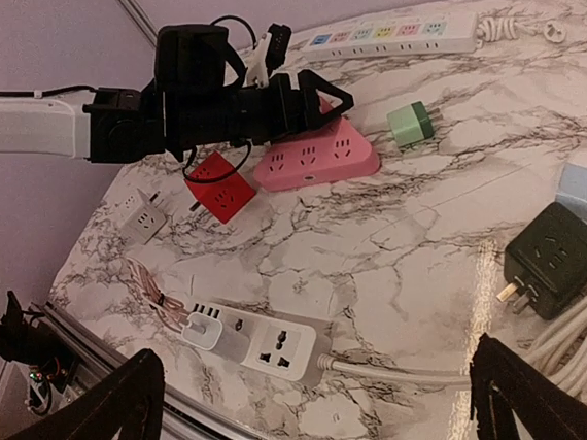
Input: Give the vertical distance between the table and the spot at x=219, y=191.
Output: 44mm
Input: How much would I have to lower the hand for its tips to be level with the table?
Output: 189mm
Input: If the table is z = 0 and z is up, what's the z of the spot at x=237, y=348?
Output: 46mm
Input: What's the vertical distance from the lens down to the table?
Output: 284mm
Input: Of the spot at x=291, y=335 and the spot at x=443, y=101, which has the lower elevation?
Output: the spot at x=443, y=101
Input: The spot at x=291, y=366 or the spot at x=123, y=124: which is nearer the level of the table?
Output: the spot at x=291, y=366
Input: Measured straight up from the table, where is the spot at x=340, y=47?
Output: 28mm
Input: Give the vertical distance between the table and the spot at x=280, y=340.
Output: 30mm
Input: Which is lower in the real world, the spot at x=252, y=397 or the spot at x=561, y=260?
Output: the spot at x=252, y=397
